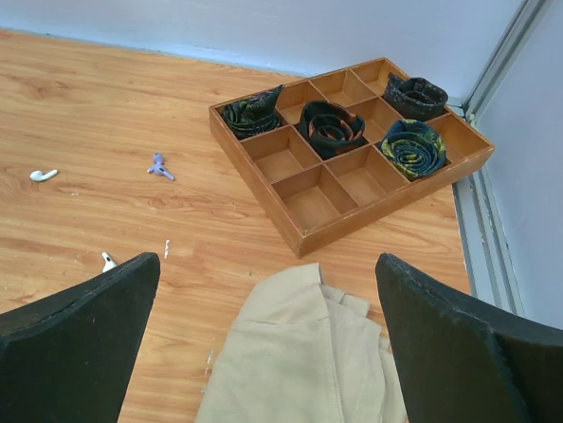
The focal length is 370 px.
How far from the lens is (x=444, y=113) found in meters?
0.58

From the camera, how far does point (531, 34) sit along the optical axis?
57.7cm

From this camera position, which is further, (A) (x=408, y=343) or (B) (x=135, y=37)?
(B) (x=135, y=37)

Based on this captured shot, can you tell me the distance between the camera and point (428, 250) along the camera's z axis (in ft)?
1.58

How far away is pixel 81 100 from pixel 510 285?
70.8cm

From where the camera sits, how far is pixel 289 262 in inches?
17.89

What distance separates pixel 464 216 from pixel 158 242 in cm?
43.5

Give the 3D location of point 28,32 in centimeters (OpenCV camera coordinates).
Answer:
(-49.2, -34.8, 71.6)

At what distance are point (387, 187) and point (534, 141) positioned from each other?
0.23 m

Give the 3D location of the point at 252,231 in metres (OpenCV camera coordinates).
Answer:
(-0.037, 0.026, 0.476)

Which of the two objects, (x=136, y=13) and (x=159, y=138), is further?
(x=136, y=13)

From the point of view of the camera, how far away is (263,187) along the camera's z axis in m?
0.47

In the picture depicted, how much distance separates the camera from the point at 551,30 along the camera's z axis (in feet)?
1.74

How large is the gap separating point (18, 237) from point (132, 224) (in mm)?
133

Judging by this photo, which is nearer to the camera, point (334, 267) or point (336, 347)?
point (336, 347)

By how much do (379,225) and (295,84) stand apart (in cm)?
26.6

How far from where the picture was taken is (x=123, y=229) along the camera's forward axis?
1.520ft

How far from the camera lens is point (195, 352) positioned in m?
0.38

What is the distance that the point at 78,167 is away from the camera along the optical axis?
518 millimetres

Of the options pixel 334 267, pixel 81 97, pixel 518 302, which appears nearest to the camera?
pixel 334 267

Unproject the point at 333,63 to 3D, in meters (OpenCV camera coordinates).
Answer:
(0.099, -0.283, 0.704)

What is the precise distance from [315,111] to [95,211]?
1.065ft

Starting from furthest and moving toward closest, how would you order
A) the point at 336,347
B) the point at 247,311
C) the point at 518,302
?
the point at 518,302 > the point at 247,311 > the point at 336,347
